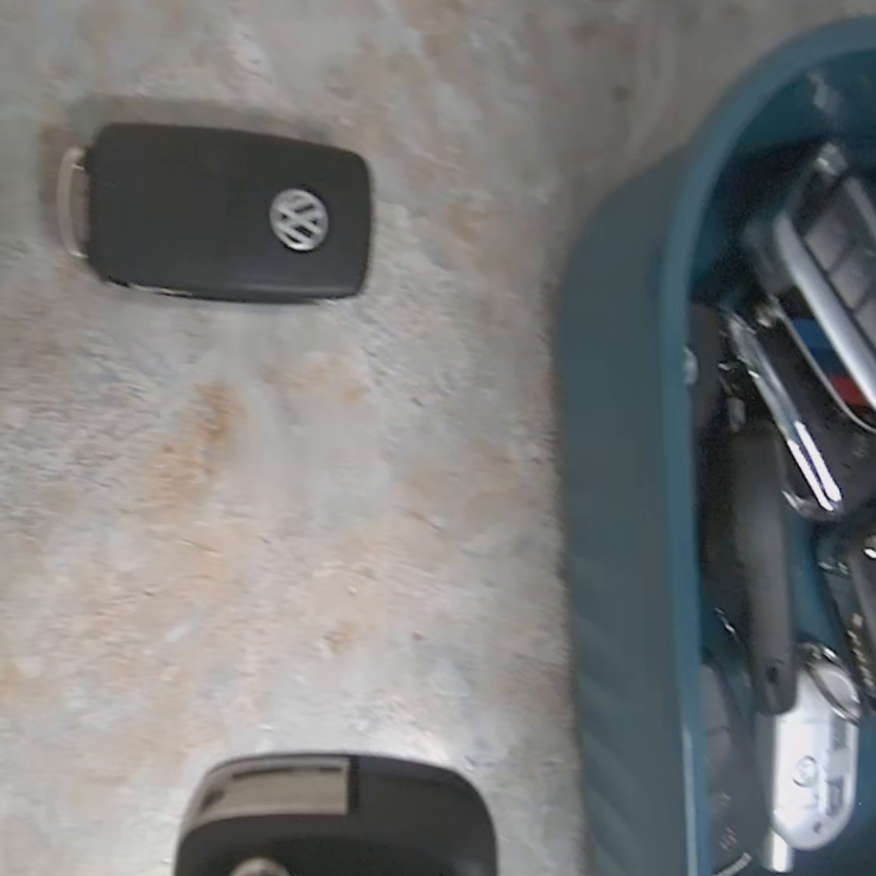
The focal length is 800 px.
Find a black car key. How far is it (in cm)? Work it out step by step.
Position in the image: (223, 214)
Endpoints: (59, 199), (372, 228)
Span in the image = √((372 − 59)² + (228 − 199)²) = 314 px
True span ≈ 6.9 cm
Distance from the camera = focal length × true span / span in the image = 800 × 6.9 / 314 = 17.6 cm
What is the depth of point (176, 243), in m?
0.170
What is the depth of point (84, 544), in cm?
18.5
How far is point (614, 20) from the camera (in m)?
0.204
